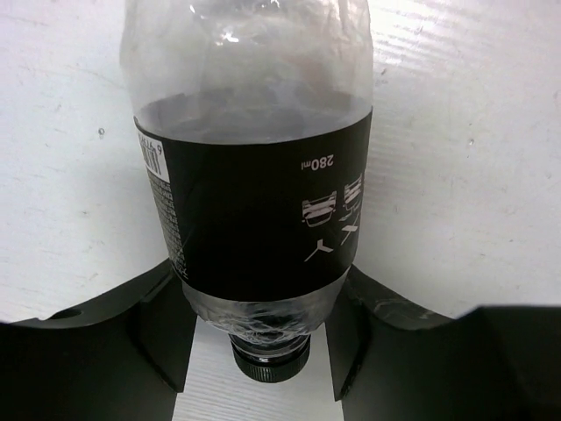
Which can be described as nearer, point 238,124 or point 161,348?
point 238,124

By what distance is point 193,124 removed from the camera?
2.95 inches

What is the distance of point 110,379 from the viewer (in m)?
0.068

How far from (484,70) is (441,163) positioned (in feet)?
0.115

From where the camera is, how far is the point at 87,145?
0.141 meters

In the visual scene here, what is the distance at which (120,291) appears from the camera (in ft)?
0.302

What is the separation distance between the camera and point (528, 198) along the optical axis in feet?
0.452

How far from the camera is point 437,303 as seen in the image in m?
0.162

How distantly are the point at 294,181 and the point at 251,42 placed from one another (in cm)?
3.1

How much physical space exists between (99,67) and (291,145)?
97mm

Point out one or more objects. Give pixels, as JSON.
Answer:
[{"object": "clear black-labelled bottle", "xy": [263, 210]}]

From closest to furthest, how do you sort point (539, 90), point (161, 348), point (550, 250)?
point (161, 348) < point (539, 90) < point (550, 250)

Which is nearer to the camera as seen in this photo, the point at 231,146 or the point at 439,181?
the point at 231,146

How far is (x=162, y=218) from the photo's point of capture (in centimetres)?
9.6

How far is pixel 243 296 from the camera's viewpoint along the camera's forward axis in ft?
0.302

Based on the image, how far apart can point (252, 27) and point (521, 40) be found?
0.100m

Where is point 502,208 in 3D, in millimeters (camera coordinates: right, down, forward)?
(94, -2, 140)

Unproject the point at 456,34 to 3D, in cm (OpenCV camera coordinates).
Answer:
(6.2, -6.1, 11.6)
